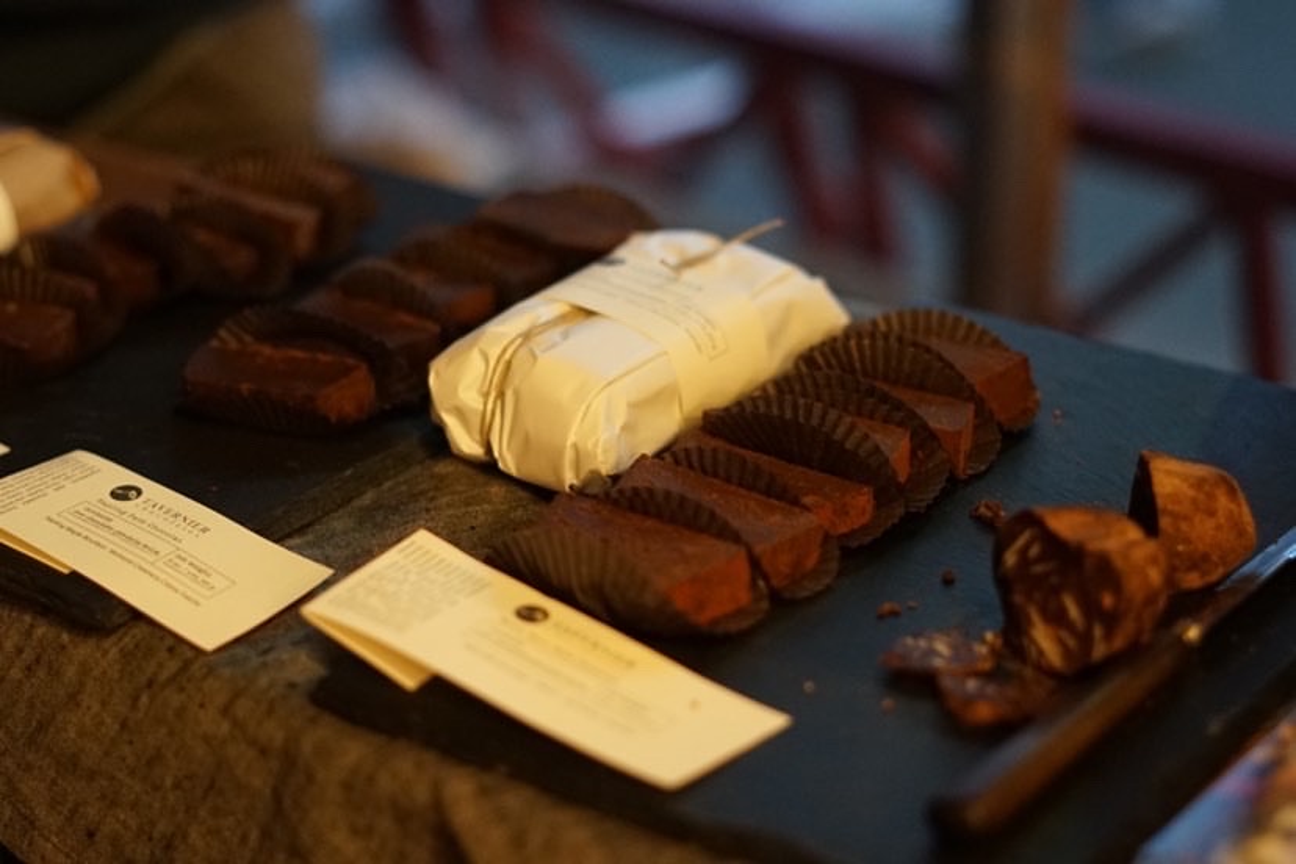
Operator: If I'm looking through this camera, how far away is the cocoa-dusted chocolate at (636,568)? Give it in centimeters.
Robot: 55.4 cm
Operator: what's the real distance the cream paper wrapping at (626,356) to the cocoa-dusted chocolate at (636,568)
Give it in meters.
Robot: 0.079 m
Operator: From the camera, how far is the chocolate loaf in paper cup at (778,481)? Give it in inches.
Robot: 23.2 in
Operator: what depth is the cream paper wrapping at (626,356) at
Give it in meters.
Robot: 0.620 m
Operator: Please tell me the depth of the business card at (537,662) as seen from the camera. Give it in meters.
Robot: 0.546 m
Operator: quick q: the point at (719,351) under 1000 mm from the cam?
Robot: Yes
